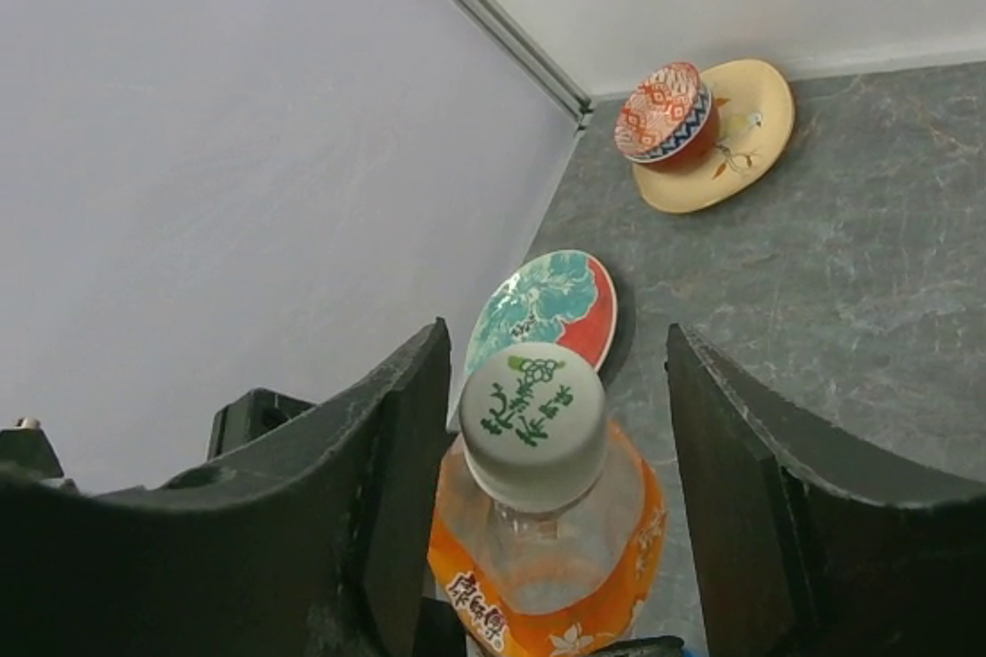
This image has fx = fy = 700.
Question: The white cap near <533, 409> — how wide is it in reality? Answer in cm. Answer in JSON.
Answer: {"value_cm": 2.7}

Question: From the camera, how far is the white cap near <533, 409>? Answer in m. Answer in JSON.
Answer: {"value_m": 0.132}

